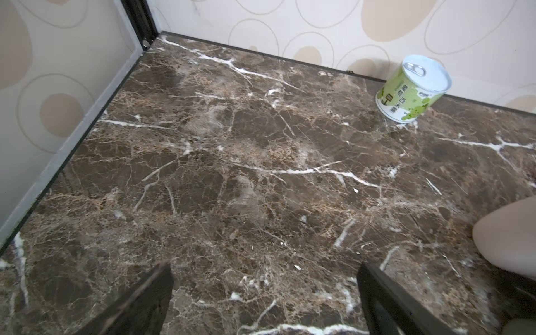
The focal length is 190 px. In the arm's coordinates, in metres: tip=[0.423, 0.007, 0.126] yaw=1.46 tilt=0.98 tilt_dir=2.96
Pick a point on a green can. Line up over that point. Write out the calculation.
Green can: at (421, 81)
Going straight down, the gripper lands at: (253, 278)
Gap right in the image ≈ 0.229 m
Gap up in the image ≈ 0.225 m
Image right, in the arm's axes = (cos(yaw), sin(yaw)) = (cos(1.46), sin(1.46)) = (0.111, 0.994)
Image up, in the arm's axes = (-sin(yaw), cos(yaw)) = (-0.994, 0.111)
Move = gap right * image right + gap up * image up = 0.229 * (0.111, 0.994) + 0.225 * (-0.994, 0.111) = (-0.198, 0.253) m
Target = tip + move = (0.423, 0.007) + (-0.198, 0.253) = (0.225, 0.260) m
Distance to move = sqrt((-0.198)^2 + 0.253^2) = 0.321 m
Lined up to begin with (within 0.02 m)? 0.321 >= 0.02, so no
